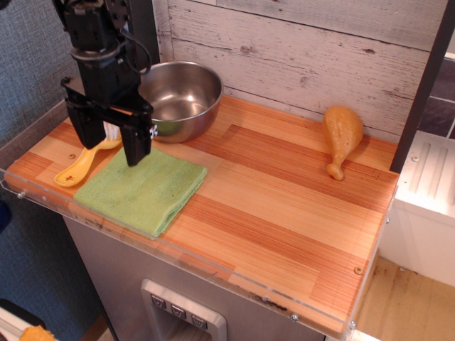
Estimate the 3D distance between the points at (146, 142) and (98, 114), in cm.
5.2
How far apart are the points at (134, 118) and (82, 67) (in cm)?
6.0
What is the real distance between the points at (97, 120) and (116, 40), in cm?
9.2
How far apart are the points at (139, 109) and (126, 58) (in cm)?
4.8
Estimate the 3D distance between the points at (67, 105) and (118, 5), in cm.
11.2
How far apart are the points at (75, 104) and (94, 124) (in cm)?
3.3
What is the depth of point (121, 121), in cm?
39.2
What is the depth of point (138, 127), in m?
0.38
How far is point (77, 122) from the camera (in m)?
0.41
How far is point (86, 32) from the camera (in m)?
0.34
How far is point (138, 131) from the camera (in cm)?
38.6
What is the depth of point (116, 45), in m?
0.36
